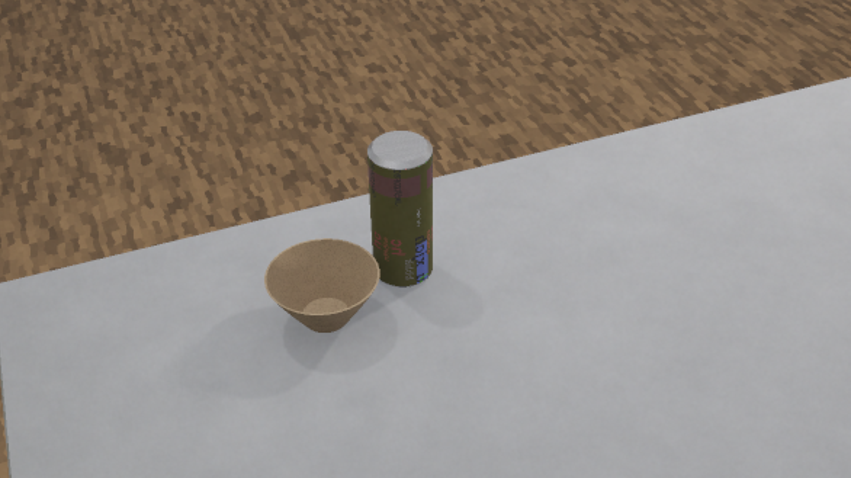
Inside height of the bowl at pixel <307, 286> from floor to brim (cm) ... 4 centimetres
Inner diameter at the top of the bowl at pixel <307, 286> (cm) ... 9 centimetres
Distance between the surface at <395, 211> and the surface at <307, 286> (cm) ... 11 centimetres
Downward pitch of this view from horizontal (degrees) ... 39 deg
